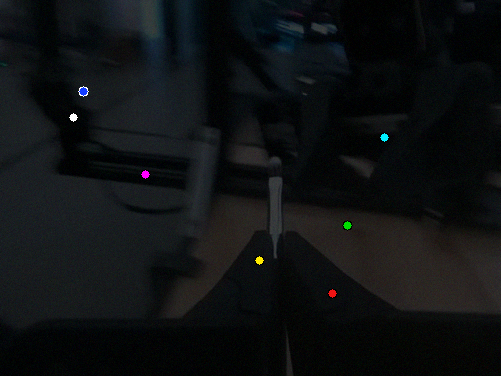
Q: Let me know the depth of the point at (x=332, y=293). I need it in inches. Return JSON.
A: {"answer_in": 2.6}
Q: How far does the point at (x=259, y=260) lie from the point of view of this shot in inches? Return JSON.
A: {"answer_in": 3.2}
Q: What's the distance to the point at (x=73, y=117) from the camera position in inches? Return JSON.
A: {"answer_in": 19.3}
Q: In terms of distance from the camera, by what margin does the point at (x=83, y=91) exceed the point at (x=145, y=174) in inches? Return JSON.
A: {"answer_in": 120.3}
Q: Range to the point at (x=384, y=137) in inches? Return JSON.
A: {"answer_in": 8.3}
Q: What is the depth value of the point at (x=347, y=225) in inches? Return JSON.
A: {"answer_in": 18.2}
